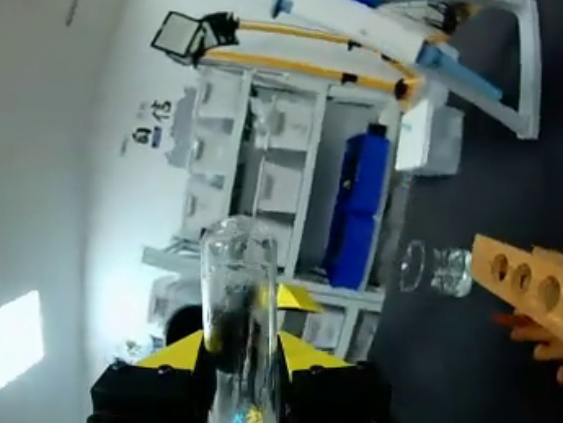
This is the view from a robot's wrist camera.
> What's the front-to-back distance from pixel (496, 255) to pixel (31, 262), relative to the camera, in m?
1.71
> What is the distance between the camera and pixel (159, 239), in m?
2.47
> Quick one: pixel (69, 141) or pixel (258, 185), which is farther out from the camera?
pixel (69, 141)
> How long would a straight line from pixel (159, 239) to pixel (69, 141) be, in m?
1.01
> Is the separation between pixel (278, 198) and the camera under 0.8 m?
No.
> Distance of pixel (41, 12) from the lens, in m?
1.45
